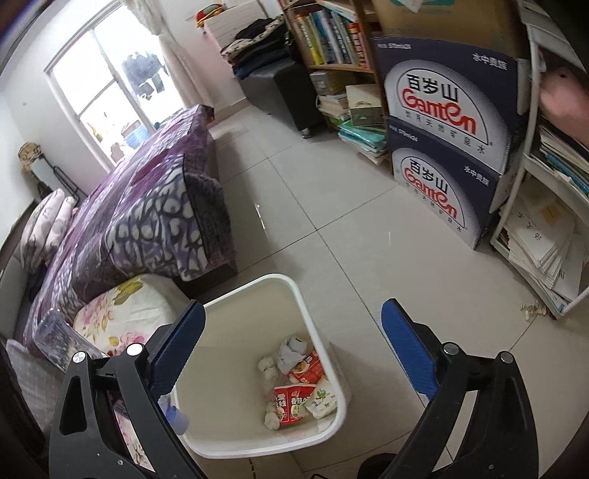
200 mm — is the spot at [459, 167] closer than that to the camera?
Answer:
no
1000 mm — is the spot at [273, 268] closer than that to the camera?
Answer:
yes
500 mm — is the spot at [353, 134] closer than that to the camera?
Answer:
no
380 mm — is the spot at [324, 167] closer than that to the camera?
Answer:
no
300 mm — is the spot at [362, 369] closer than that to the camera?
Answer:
no
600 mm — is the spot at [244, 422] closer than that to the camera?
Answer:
yes
